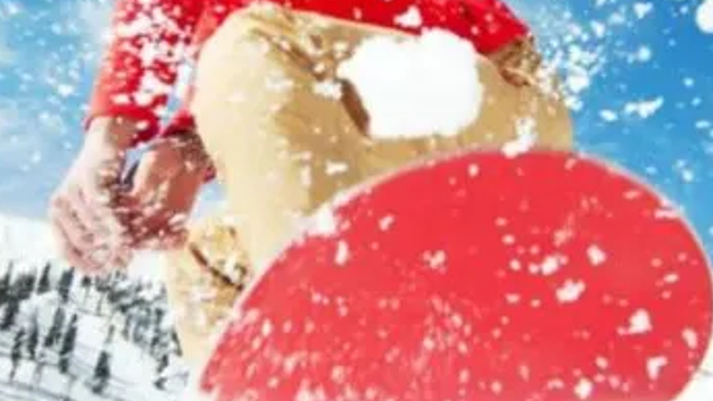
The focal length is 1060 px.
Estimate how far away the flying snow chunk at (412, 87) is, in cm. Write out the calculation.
Opposite edges: (343, 84), (483, 84)
Actual size ≈ 33.6 cm
Apparent size = 483 − 343 = 140 px
Distance = focal length × actual size / apparent size = 1060 × 33.6 / 140 = 254.4 cm
